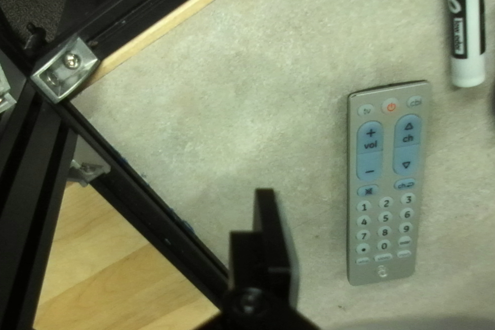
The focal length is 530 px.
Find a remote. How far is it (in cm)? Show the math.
Position in the image: (388, 184)
Edge pixels: (347, 182), (422, 183)
Apparent span = √((422 − 347)² + (183 − 182)²) = 75 px
True span ≈ 4.9 cm
Distance = focal length × true span / apparent span = 530 × 4.9 / 75 = 34.6 cm
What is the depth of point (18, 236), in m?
0.203
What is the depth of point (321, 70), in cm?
30.9
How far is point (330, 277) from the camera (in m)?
0.416
